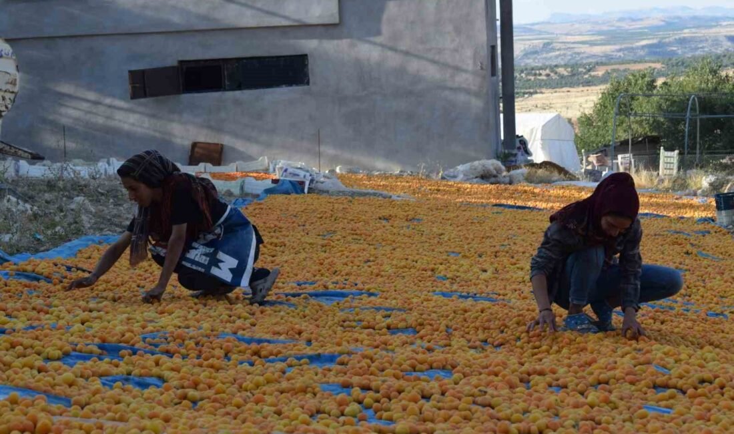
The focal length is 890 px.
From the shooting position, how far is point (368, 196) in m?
13.3

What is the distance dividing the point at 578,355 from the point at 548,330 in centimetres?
30

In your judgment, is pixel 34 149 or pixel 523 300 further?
pixel 34 149

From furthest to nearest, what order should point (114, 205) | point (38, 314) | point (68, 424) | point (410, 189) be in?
1. point (410, 189)
2. point (114, 205)
3. point (38, 314)
4. point (68, 424)

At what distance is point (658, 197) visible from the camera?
14133mm

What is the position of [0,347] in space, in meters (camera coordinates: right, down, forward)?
(-1.67, 0.59, 4.07)

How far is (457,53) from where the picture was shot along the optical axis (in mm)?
17156

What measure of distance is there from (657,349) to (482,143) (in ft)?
43.0

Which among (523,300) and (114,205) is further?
(114,205)

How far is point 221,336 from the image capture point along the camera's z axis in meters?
4.74

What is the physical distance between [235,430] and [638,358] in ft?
6.97

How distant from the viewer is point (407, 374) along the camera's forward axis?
4156 millimetres

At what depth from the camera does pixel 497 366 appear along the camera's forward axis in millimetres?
4227

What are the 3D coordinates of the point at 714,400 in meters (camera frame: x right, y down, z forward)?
(1.47, 0.78, 3.78)

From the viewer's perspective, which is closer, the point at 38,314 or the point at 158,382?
the point at 158,382

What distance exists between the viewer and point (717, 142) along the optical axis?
32.1 metres

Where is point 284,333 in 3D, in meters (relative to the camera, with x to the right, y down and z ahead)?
(-0.45, 0.64, 4.91)

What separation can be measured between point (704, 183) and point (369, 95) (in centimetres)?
634

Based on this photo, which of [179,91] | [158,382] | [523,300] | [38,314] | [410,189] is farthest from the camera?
[179,91]

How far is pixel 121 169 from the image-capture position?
5.02m

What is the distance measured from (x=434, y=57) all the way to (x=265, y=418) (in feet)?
47.4

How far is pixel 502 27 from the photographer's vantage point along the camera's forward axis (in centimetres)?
2044

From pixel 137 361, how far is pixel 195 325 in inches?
30.6
